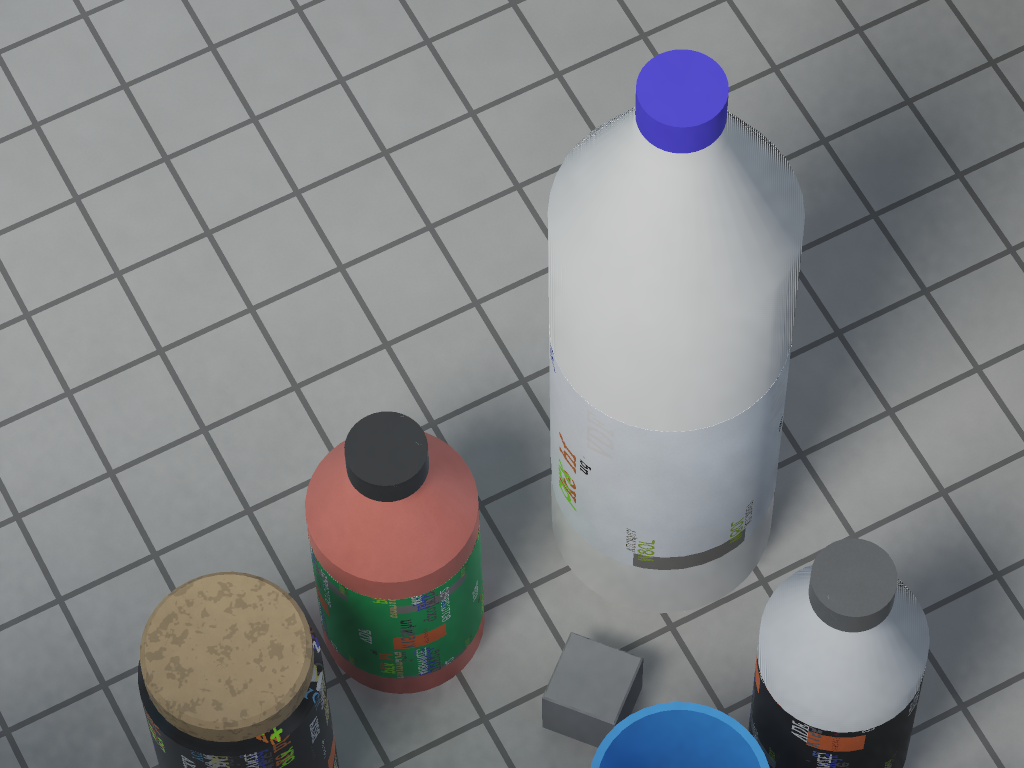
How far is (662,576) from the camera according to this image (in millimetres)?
1374

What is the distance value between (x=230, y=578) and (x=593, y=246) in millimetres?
184

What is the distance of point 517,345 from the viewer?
1.46 m

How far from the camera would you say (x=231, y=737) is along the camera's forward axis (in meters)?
1.25

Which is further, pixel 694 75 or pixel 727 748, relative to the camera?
pixel 727 748

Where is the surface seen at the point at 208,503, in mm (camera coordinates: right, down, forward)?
(-122, 48, 1430)

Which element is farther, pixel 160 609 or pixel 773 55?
pixel 773 55

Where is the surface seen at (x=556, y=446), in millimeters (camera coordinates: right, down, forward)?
(17, 24, 1343)

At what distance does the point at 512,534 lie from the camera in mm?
1422

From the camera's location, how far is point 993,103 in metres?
1.51

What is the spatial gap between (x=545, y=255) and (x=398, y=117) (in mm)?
92

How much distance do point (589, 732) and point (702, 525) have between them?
9.5 centimetres

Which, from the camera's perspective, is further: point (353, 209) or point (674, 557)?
point (353, 209)

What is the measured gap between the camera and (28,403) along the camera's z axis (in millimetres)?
1453

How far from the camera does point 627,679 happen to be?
1.36 meters

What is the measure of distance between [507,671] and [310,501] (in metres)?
0.13

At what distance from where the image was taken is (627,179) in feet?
3.86
